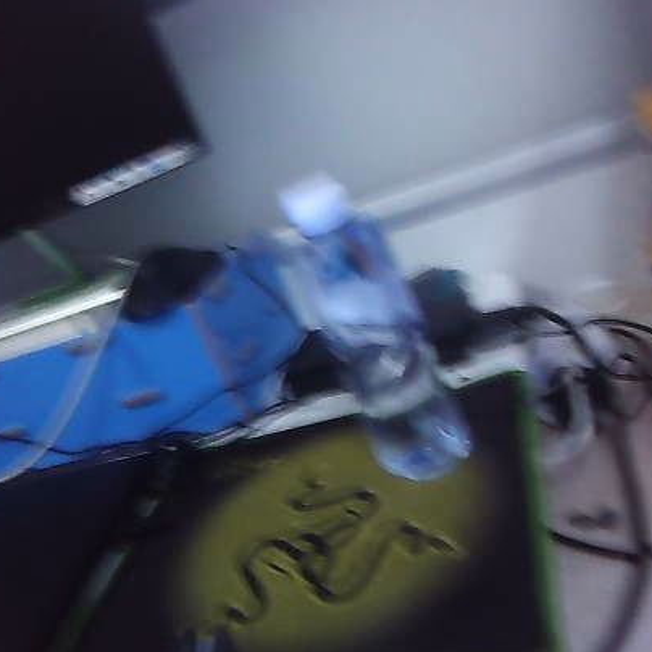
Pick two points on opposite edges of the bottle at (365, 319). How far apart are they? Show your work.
Real size ≈ 19.2 cm
Edges: (297, 184), (443, 475)
Apparent size = sqrt((443 - 297)^2 + (475 - 184)^2) = 326 px
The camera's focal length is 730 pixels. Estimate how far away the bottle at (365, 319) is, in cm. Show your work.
Distance from the camera = focal length * real size / apparent size = 730 * 19.2 / 326 = 43.0 cm
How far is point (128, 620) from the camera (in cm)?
43.8
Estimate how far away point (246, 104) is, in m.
0.729
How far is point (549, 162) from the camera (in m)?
0.656
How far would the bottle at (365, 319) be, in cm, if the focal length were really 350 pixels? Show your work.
Distance from the camera = focal length * real size / apparent size = 350 * 19.2 / 326 = 20.6 cm
